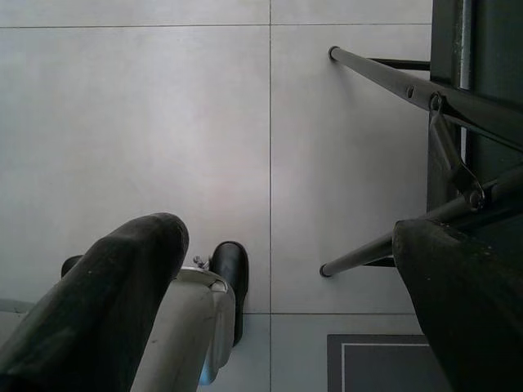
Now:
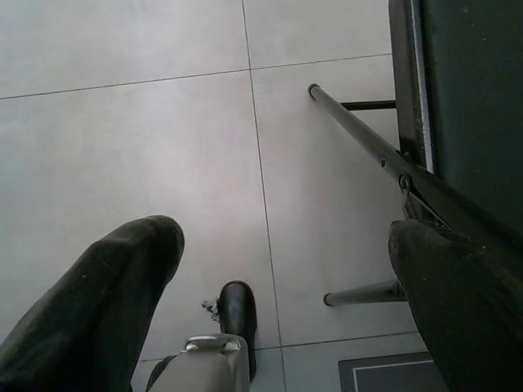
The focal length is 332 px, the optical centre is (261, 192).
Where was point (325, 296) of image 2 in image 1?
[322, 266]
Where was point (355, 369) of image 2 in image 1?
[343, 344]
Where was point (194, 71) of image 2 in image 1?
[211, 20]
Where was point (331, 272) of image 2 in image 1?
[331, 243]
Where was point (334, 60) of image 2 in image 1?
[359, 25]
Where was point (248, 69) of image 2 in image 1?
[268, 24]
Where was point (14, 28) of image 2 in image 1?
out of view
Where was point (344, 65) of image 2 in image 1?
[369, 31]
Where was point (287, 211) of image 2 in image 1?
[292, 176]
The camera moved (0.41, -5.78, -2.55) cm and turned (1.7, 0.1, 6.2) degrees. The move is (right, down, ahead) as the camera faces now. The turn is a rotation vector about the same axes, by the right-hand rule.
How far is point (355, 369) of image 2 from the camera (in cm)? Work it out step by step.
Same point in image 1: (343, 344)
Lens distortion: small
Without the rotation = (343, 344) rotated by (-1.7, -0.1, -6.2) degrees = (360, 346)
Shift in y = 346 - 369 = -23 px
Pixels from centre = 346 - 192 = 154 px
Depth = (focal length · move down - pixels from centre · move ahead) / shift = (332 · (-5.78) - 154 · (-2.55)) / (-23) = (-1918.96 - (-392.7)) / (-23) = -1526.26 / (-23) = 66.4 cm
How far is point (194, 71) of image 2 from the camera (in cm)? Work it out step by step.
Same point in image 1: (211, 20)
Lens distortion: small
Without the rotation = (211, 20) rotated by (-1.7, -0.1, -6.2) degrees = (194, 39)
Shift in y = 39 - 71 = -32 px
Pixels from centre = 39 - 192 = -153 px
Depth = (focal length · move down - pixels from centre · move ahead) / shift = (332 · (-5.78) - (-153) · (-2.55)) / (-32) = (-1918.96 - 390.15) / (-32) = -2309.11 / (-32) = 72.2 cm
